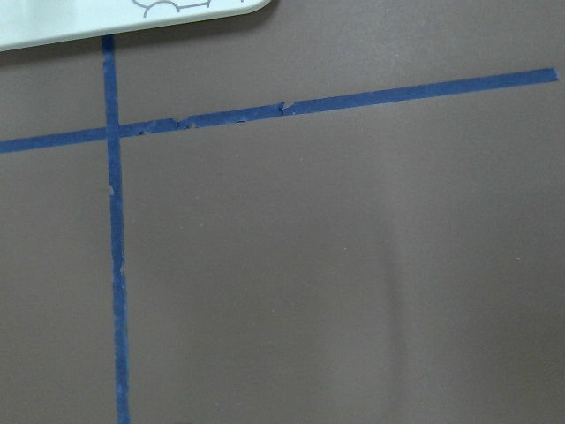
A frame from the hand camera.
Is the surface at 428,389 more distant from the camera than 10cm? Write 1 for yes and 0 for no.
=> 1
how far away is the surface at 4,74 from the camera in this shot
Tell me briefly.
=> Somewhere near 32.5cm.
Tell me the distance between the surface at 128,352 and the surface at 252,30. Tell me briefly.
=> 25.5cm or so.
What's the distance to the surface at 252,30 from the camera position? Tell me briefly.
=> Around 31.1cm.
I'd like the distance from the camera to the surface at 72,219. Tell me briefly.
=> Roughly 30.7cm.
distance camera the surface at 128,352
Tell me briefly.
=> Its depth is about 29.2cm.
